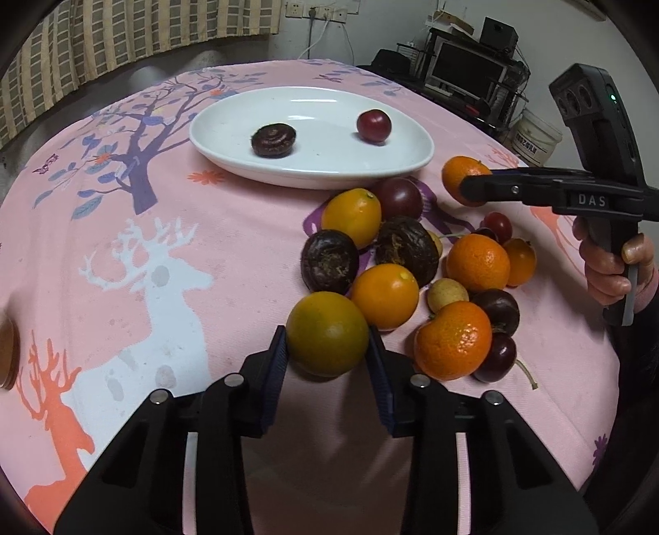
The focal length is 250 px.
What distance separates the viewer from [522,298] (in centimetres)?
16.3

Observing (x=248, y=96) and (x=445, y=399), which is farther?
(x=248, y=96)

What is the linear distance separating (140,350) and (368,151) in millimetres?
264

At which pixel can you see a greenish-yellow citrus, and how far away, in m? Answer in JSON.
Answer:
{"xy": [328, 333], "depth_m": 0.099}

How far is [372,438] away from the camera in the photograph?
10.3 centimetres

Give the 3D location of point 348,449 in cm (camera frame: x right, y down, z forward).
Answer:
(1.1, 8.4, 9.8)

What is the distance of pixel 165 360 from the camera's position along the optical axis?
4.33 inches

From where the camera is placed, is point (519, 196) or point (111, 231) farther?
point (111, 231)

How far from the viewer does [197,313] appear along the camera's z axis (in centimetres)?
12.9

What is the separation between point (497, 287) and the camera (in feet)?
0.434

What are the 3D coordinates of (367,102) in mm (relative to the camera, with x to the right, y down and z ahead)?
(59, -238, 297)

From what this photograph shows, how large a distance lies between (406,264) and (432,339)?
1.82 inches

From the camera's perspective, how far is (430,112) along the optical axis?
0.374 m

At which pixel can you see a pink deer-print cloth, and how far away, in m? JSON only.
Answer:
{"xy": [173, 247], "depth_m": 0.152}

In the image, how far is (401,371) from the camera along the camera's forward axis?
8.4 cm

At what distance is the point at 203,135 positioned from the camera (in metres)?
0.204

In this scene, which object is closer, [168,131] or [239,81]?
[168,131]

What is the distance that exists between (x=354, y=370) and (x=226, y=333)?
0.070m

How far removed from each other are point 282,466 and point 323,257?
0.356 feet
